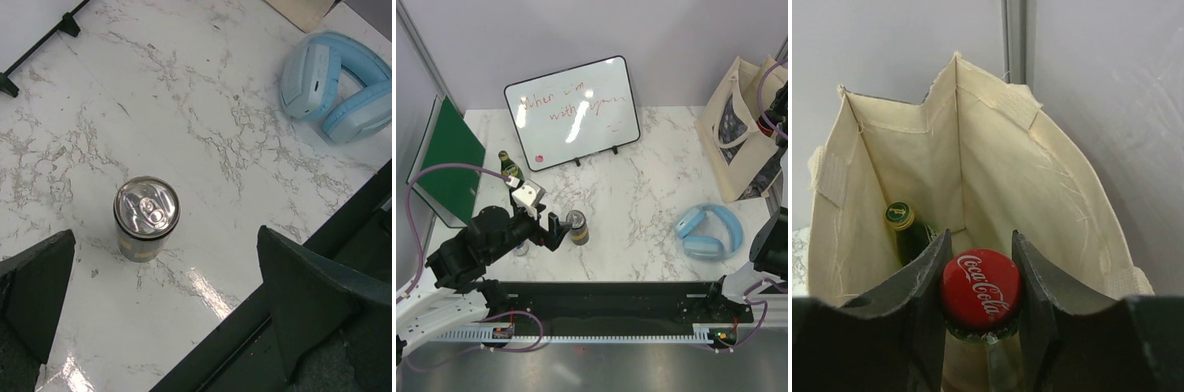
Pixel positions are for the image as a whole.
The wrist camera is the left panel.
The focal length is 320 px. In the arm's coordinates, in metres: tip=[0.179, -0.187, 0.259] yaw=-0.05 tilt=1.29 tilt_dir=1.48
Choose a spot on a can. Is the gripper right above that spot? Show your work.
Can: pixel (147, 214)
Where the gripper would land: (140, 296)
Gap right in the image ≈ -0.002 m
Gap up in the image ≈ 0.050 m
Image right, in the arm's axes = (cos(yaw), sin(yaw)) = (cos(-0.05), sin(-0.05)) = (0.999, -0.050)
Image up, in the arm's axes = (-sin(yaw), cos(yaw)) = (0.050, 0.999)
Move = gap right × image right + gap up × image up = -0.002 × (0.999, -0.050) + 0.050 × (0.050, 0.999) = (0.001, 0.050) m
New position = tip + move = (0.179, -0.187) + (0.001, 0.050) = (0.180, -0.137) m
Length of the move = √(0.001² + 0.050²) = 0.050 m
Lined up (within 0.02 m)? 0.050 ≥ 0.02, so no
